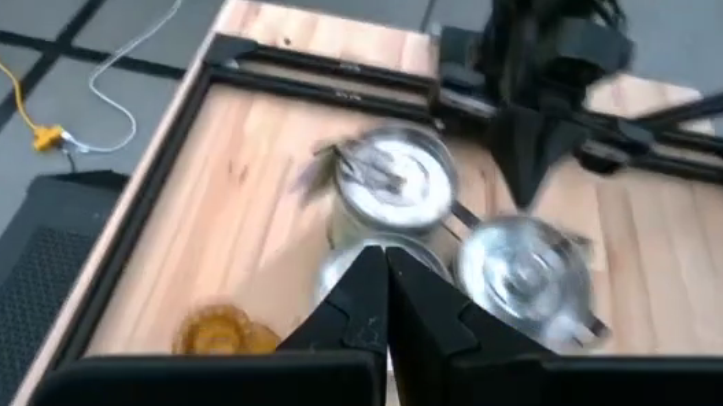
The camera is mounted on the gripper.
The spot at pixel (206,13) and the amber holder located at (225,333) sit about 196 centimetres from each other.
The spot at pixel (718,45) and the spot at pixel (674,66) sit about 31 centimetres from each other.
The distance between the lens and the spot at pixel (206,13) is 186 centimetres.
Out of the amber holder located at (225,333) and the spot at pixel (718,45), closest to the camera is the amber holder located at (225,333).
